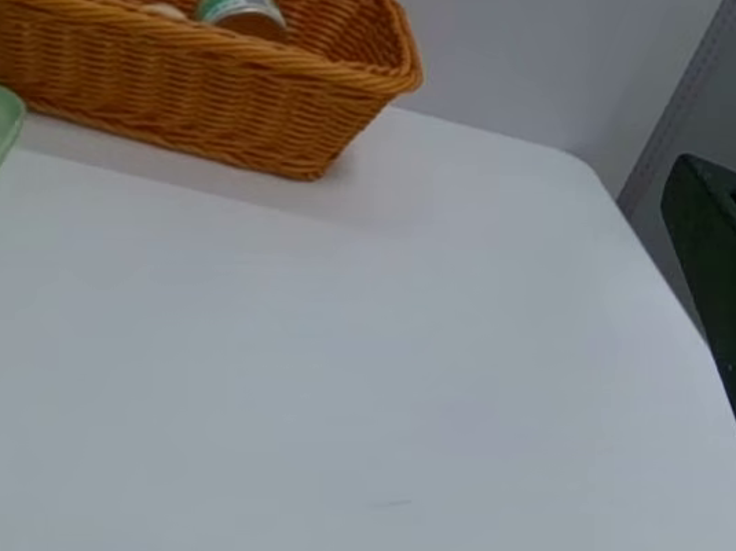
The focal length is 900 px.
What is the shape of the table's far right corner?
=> Rounded.
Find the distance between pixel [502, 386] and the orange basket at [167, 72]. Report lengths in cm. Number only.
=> 24
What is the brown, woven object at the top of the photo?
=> It is a wicker-style basket.
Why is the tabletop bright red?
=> The tabletop is not red; it is white.
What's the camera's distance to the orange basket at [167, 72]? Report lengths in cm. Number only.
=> 48
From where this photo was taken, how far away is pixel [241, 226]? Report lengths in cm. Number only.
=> 48
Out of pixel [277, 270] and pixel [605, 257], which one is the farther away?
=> pixel [605, 257]
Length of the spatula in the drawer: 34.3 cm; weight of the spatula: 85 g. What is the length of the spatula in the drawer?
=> 34.3 cm.
